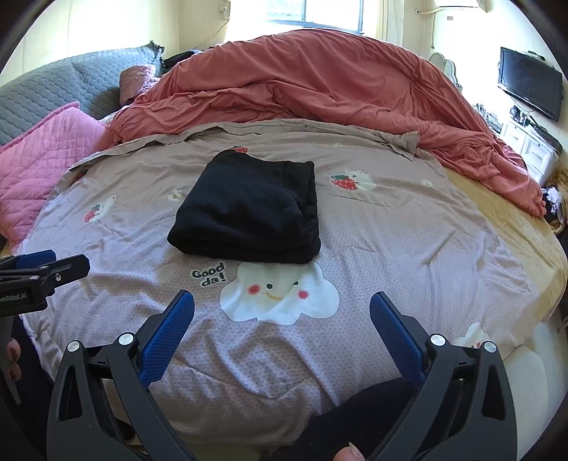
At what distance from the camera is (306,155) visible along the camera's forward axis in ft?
1.68

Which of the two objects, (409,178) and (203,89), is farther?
(203,89)

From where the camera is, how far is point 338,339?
0.669ft

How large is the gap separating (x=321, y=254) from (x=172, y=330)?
0.23 metres

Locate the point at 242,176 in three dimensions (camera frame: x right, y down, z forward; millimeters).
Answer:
(-63, -90, 335)

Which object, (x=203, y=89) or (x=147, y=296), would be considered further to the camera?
(x=203, y=89)

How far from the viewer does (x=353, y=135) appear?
0.59 m

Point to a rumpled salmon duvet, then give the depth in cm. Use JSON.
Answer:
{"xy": [320, 88], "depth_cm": 62.7}

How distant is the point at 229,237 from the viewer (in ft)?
0.85

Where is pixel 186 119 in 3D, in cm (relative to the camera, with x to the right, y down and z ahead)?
(-31.7, -38.0, 60.4)

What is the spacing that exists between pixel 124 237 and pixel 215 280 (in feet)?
0.66

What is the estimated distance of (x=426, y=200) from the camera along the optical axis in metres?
0.39

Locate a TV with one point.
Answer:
[531, 86]

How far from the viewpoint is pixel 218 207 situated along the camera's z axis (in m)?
0.28

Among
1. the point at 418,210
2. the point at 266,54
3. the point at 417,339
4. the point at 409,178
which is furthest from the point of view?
the point at 266,54

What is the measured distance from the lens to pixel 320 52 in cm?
56.0

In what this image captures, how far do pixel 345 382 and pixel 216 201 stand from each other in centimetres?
26.9

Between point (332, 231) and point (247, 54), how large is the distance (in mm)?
672

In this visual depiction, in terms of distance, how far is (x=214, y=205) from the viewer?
0.906ft
